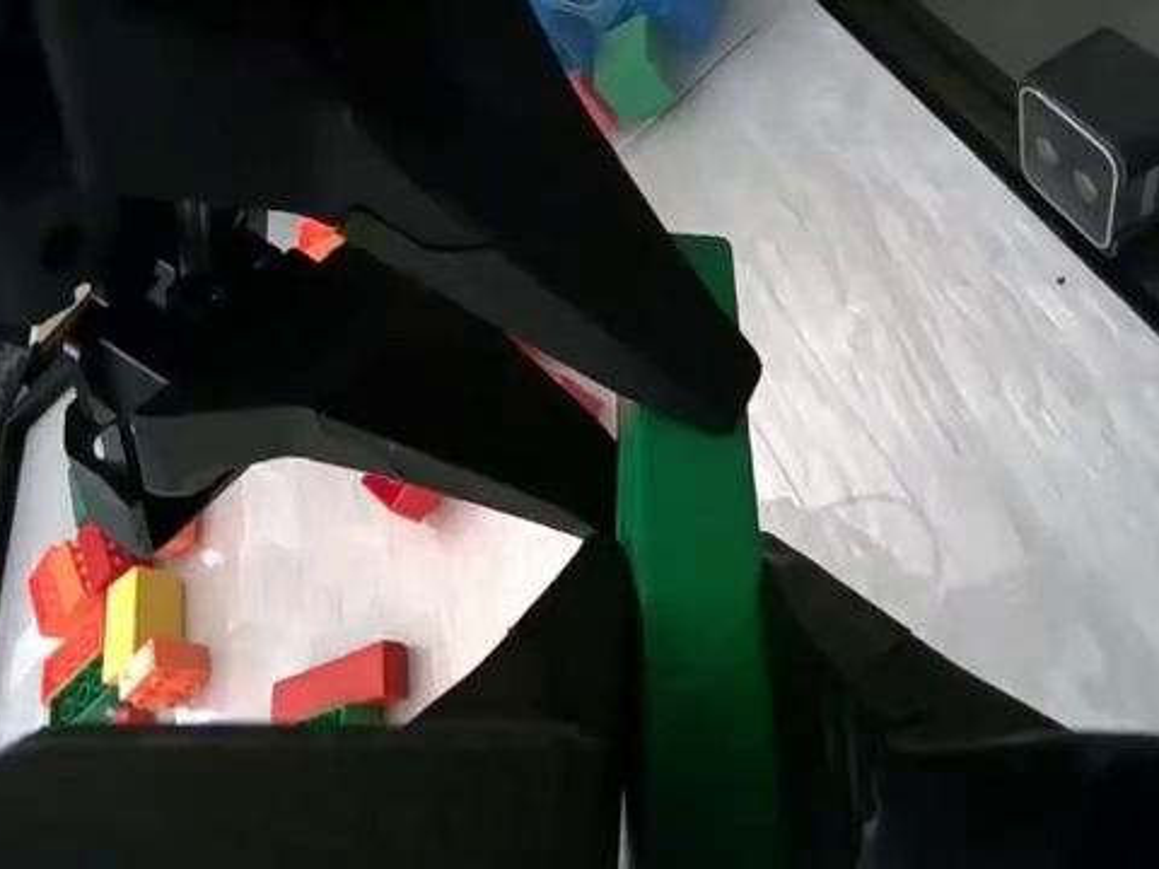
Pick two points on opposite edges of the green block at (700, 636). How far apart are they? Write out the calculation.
Actual size: about 1.2 cm
Endpoints: (642, 640), (760, 632)
Size in pixels = sqrt((760 - 642)^2 + (640 - 632)^2) = 118 px
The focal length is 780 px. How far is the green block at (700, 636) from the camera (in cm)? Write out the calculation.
Distance = focal length * actual size / size in pixels = 780 * 1.2 / 118 = 7.9 cm
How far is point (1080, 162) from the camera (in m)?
0.218
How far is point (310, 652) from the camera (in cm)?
38.7
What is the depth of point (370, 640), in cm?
36.6
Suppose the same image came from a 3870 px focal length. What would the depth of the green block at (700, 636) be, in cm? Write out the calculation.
Distance = focal length * actual size / size in pixels = 3870 * 1.2 / 118 = 39.4 cm
